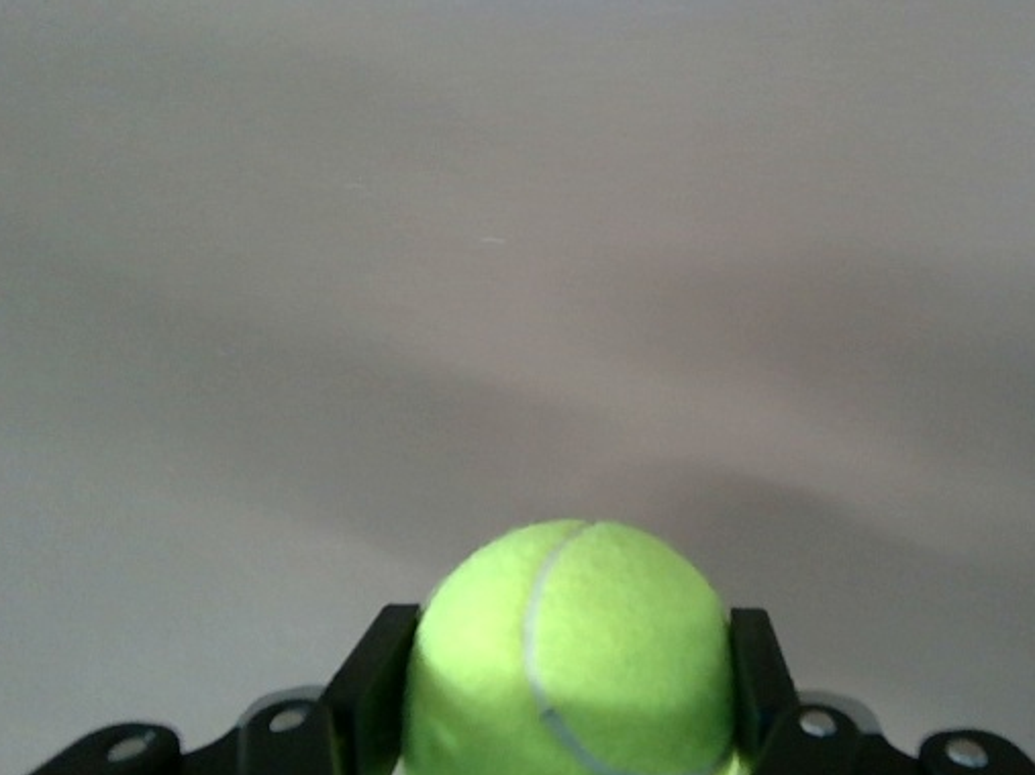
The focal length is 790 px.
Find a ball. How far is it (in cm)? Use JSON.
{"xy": [570, 682], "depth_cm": 12.4}
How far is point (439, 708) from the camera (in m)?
0.127
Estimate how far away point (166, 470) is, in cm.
23.8
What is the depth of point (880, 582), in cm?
22.0
